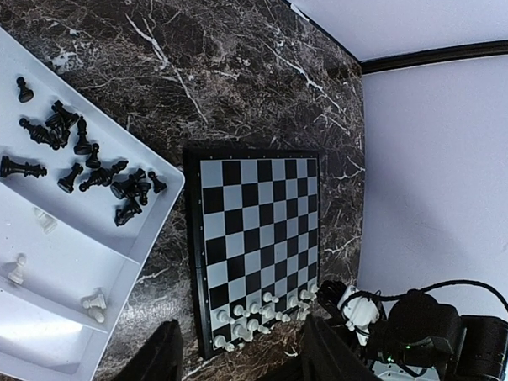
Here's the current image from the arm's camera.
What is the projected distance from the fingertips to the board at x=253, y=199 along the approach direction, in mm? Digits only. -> 290
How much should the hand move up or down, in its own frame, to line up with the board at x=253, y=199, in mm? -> down by 99
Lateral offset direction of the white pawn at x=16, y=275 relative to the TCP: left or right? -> left
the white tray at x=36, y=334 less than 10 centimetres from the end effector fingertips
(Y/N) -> N.
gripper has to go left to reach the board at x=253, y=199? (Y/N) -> N.
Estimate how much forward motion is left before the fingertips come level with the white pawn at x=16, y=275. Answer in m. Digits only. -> 0.083
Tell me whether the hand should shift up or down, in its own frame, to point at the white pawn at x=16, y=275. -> down
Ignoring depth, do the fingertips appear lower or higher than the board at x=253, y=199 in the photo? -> Lower.
